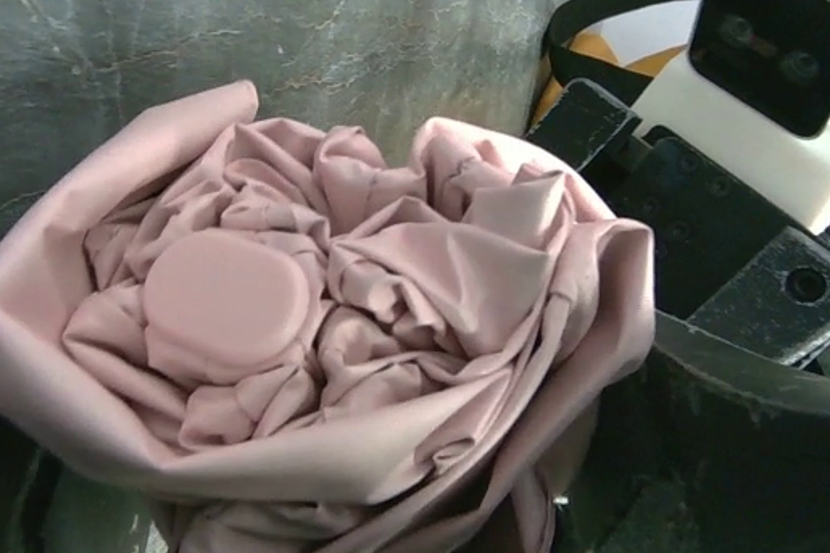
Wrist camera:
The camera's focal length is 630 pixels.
Edge to edge, the oval pink end cap near 226,294 spans 2.0 centimeters.
From the lens, the pink fabric near 290,337 is about 7.3 centimeters away.
Along the camera's viewing axis, the oval pink end cap near 226,294 is 7.5 centimeters out.
